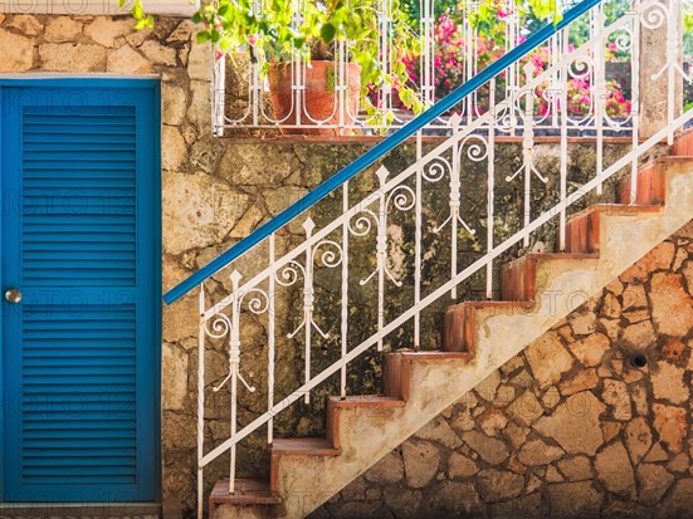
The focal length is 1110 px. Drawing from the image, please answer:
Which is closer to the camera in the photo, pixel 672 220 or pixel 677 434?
pixel 672 220

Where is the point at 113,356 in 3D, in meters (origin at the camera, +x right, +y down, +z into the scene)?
(-1.31, 0.54, 6.22)

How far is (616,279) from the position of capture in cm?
631

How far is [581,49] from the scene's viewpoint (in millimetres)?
5270

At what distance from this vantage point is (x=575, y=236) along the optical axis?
559cm

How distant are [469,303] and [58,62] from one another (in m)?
2.67

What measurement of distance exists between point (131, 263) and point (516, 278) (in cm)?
220

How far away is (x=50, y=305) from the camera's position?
620cm

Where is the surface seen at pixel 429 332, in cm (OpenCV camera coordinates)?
(47, 41, 624)

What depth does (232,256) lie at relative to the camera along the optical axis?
5.30m

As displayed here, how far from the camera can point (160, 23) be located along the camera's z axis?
6.19 m

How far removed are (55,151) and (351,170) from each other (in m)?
1.92

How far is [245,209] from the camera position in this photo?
20.3ft

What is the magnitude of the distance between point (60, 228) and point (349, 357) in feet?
6.30

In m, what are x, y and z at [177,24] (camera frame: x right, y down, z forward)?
(-0.94, -1.31, 6.19)

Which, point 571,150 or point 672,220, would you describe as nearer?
point 672,220

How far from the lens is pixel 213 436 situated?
617cm

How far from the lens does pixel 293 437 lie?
618 centimetres

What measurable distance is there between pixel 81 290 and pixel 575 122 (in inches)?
116

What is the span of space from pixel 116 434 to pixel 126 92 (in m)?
1.93
